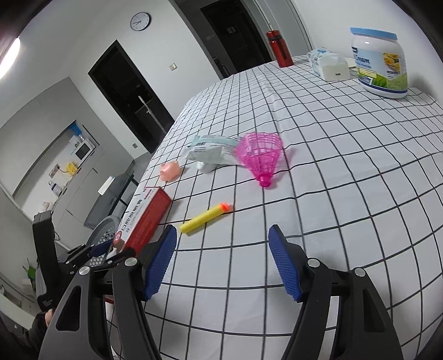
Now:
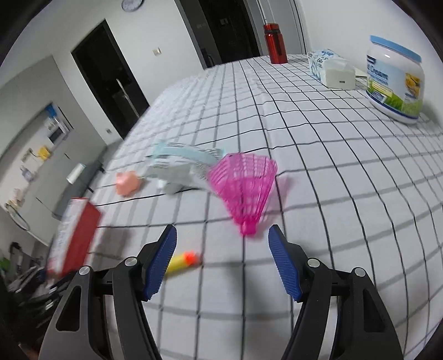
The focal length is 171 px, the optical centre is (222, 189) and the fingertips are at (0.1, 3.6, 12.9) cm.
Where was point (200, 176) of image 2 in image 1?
[229, 153]
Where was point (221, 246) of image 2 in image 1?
[247, 196]
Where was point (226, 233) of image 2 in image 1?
[250, 188]
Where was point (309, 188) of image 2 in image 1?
[308, 153]
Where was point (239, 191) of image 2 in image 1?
[256, 156]
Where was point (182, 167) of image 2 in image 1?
[215, 149]
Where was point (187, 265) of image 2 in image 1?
[223, 212]
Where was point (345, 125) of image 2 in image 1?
[339, 108]
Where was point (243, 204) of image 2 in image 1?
[260, 165]
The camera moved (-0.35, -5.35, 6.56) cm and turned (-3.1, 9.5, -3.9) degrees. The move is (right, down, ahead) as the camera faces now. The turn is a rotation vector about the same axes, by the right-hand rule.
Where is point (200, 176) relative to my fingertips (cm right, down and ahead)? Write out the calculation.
Match in image 1: (229, 153)
Lens distortion: small
With the camera's turn undone = (229, 153) rotated by (3.1, -9.5, 3.9) degrees = (203, 143)
Disparity in y = 143 - 176 = -33 px
Pixels from centre = 143 - 189 = -46 px
Depth = (focal length · move down - pixels from centre · move ahead) / disparity = (171 · (-5.35) - (-46) · 6.56) / (-33) = (-914.85 - (-301.76)) / (-33) = -613.09 / (-33) = 18.6 cm
Right of the camera = (x - centre x) · depth / focal length = (200 - 222) · 18.6 / 171 = -2.4 cm
Down from the camera = (y - centre y) · depth / focal length = (176 - 189) · 18.6 / 171 = -1.4 cm
From the fingertips = (right, down, depth) - fingertips = (-2.4, -1.4, 18.6) - (0.1, 3.6, 12.9) = (-2.5, -5.0, 5.7) cm
Between the fingers? no
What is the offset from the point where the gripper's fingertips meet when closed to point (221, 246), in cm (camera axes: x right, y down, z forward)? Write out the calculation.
Match in image 1: (247, 196)
Lens distortion: small
With the camera's turn undone = (247, 196) rotated by (3.1, -9.5, 3.9) degrees = (218, 187)
Disparity in y = 187 - 246 = -59 px
Pixels from centre = 187 - 189 = -2 px
Depth = (focal length · move down - pixels from centre · move ahead) / disparity = (171 · (-5.35) - (-2) · 6.56) / (-59) = (-914.85 - (-13.12)) / (-59) = -901.73 / (-59) = 15.3 cm
Right of the camera ≈ -0.1 cm
Down from the camera ≈ 5.3 cm
From the fingertips = (right, down, depth) - fingertips = (-0.1, 5.3, 15.3) - (0.1, 3.6, 12.9) = (-0.2, 1.7, 2.4) cm
Between the fingers? no
